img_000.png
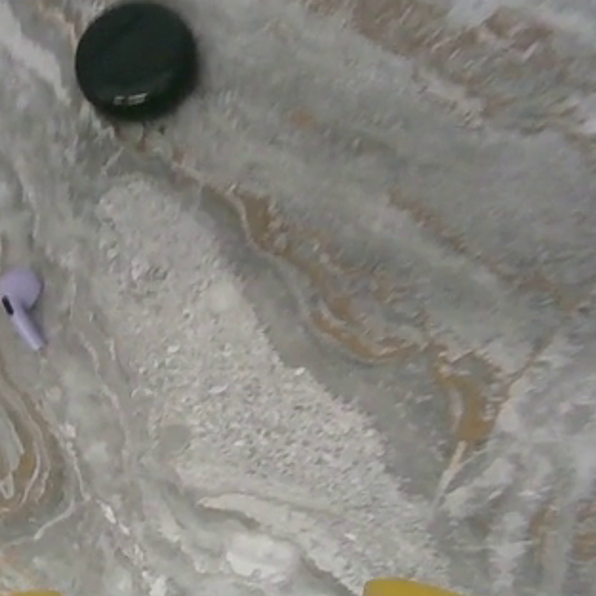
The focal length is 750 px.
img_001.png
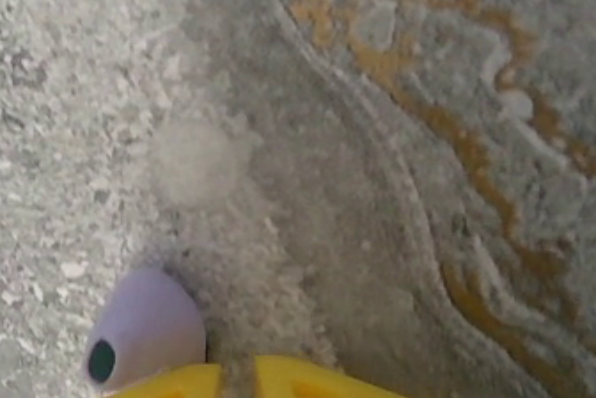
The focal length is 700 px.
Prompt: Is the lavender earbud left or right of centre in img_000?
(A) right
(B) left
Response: B

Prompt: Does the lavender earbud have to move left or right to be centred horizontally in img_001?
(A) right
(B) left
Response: A

